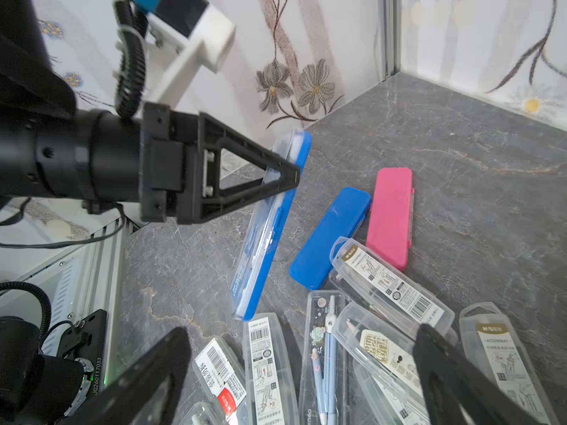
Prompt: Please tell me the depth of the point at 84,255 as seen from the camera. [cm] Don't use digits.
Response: Fifty-five centimetres.

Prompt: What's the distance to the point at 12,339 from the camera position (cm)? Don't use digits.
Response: Twenty-eight centimetres.

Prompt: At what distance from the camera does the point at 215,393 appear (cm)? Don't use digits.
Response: Twenty-seven centimetres.

